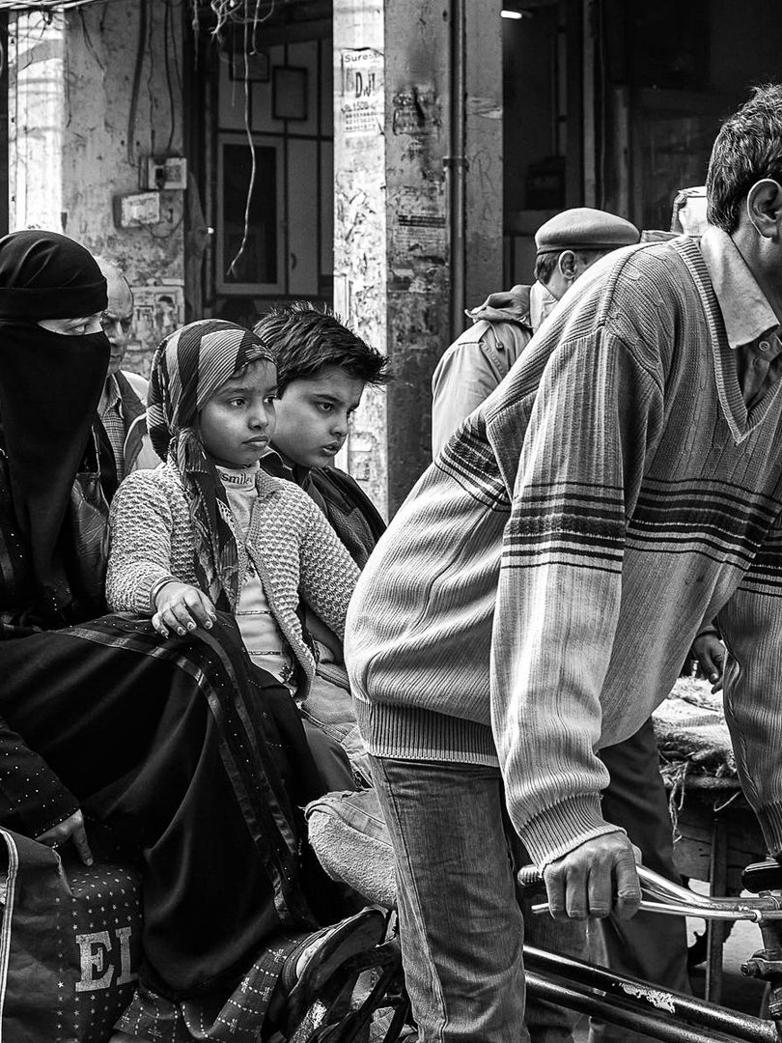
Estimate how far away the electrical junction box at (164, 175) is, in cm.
1019.5
